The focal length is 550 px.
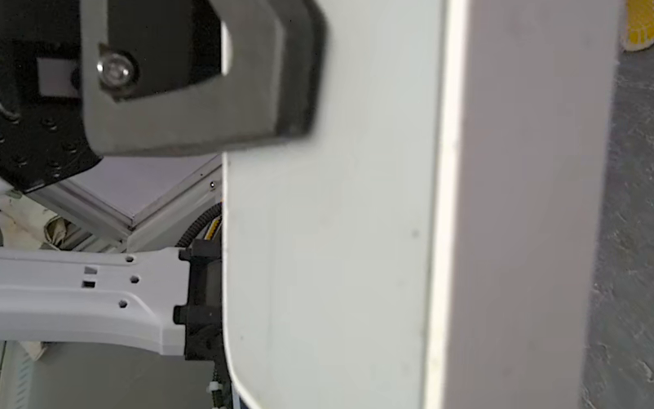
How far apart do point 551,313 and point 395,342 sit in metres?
0.02

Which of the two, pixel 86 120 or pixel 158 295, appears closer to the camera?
pixel 86 120

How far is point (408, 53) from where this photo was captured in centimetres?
5.7

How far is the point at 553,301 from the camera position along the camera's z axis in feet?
0.20

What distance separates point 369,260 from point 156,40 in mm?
78

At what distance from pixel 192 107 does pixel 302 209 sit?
1.17 inches

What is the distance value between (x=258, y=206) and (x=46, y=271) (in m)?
0.33

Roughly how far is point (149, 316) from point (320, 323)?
12.85 inches

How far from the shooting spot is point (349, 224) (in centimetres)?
6.9

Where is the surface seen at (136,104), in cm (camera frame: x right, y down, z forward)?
(-3.8, -1.8, 11.3)

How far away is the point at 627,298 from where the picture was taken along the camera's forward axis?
372mm

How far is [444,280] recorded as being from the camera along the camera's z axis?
0.180 feet

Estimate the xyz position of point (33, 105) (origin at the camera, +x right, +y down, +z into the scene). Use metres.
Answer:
(-0.074, -0.023, 0.144)

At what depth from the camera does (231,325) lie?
0.353ft

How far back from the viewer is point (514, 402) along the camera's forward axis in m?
0.06

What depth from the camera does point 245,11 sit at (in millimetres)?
79

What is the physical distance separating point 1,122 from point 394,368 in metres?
0.22

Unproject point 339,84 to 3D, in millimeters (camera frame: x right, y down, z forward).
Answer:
(2, -14, 70)

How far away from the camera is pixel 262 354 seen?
0.10 metres
